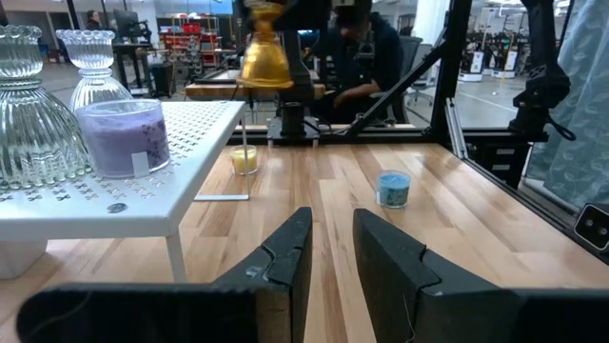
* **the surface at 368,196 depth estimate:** 51.6 cm
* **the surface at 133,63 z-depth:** 332.1 cm
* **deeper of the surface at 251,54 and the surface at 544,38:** the surface at 544,38
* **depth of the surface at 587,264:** 37.0 cm
